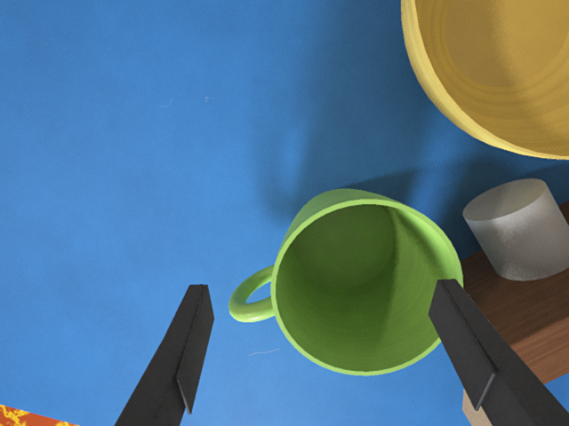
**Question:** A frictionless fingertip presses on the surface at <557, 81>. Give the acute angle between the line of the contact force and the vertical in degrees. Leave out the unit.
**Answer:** 36

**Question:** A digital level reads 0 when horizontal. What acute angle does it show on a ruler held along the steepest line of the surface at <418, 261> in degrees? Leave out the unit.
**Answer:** 85

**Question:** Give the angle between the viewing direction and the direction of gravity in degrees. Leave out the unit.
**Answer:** 12

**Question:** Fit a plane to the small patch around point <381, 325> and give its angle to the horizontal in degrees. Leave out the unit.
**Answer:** 86

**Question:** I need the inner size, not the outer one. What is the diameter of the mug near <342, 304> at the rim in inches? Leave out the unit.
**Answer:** 3

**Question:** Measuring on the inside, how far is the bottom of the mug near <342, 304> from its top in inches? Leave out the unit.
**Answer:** 3

